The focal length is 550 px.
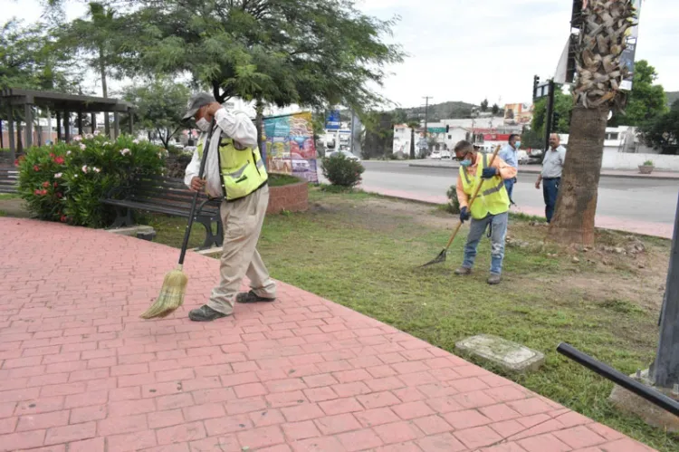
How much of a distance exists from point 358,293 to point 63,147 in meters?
5.79

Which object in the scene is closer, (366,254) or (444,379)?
(444,379)

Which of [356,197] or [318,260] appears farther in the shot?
[356,197]

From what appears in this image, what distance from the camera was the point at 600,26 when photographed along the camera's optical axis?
7688 mm

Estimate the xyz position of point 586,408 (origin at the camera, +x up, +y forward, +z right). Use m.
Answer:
(-1.06, 3.20, 1.43)

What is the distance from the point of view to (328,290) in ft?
17.9

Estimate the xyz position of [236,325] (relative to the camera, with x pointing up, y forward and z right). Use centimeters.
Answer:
(-76, 423, -79)

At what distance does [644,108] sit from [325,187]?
139ft

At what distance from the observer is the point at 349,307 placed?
491cm

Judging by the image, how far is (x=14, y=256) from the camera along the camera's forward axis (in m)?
6.31

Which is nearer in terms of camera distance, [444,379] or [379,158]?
[444,379]

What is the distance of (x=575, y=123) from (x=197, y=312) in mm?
6021

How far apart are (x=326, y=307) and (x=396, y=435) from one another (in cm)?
203

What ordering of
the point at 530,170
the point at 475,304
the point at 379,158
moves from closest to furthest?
1. the point at 475,304
2. the point at 530,170
3. the point at 379,158

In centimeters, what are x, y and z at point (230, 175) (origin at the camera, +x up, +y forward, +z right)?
(39, 420, -83)

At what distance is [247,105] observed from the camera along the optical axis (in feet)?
39.7

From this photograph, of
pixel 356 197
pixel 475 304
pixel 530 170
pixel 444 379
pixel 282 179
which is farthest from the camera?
pixel 530 170

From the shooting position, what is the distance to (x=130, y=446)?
2596 millimetres

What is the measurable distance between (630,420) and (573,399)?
0.33 m

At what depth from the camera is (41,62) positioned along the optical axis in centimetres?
1343

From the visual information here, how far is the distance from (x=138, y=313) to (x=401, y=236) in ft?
17.3

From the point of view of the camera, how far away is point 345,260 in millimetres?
6910

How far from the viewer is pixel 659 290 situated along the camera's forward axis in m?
5.89
